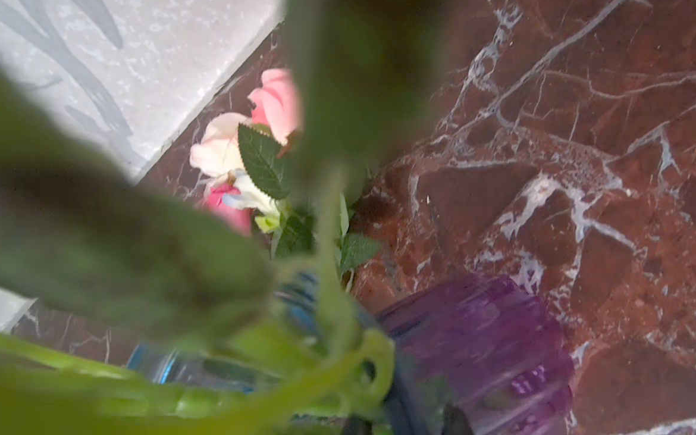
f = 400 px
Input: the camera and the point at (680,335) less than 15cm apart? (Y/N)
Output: N.
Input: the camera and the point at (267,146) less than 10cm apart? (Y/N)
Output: N.
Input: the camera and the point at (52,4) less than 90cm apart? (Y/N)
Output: Y.
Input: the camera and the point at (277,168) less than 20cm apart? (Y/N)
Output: N.
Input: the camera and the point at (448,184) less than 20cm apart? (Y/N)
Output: N.
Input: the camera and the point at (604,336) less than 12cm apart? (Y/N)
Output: N.
